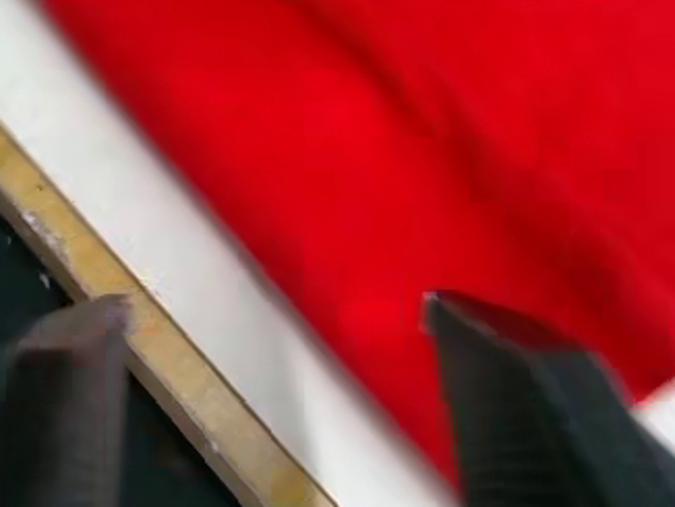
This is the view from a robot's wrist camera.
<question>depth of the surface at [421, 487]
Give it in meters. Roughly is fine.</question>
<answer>0.15m</answer>
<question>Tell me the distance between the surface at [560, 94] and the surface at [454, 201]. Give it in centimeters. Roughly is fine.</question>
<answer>4cm</answer>
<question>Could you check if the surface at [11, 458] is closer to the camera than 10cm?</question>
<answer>Yes</answer>
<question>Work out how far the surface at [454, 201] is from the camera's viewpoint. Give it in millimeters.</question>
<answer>166mm</answer>
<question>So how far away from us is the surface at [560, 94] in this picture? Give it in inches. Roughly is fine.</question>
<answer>7in</answer>
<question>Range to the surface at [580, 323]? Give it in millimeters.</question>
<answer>162mm</answer>
